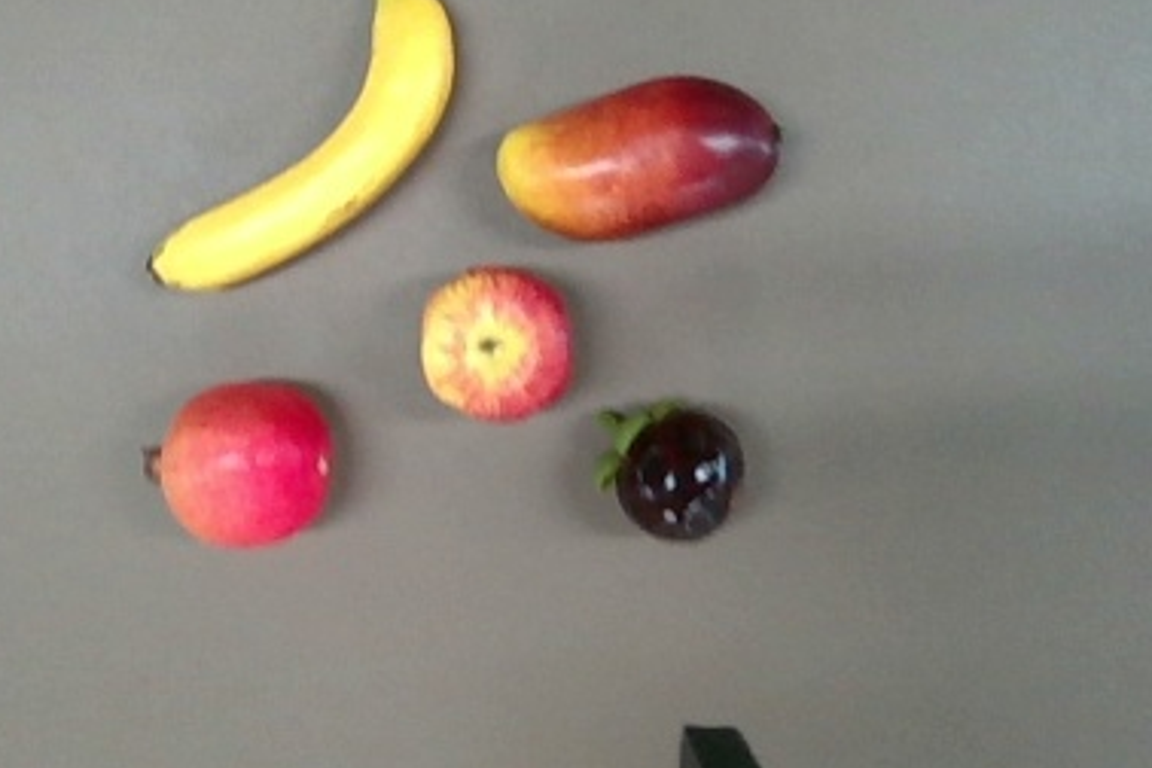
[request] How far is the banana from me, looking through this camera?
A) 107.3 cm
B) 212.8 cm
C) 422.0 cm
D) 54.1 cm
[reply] D
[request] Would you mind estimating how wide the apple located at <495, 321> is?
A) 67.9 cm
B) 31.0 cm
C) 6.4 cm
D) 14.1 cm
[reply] C
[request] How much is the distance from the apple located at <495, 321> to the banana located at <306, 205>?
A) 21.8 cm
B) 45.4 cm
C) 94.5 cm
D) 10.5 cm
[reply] D
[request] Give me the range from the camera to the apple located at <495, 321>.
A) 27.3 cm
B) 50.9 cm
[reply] B
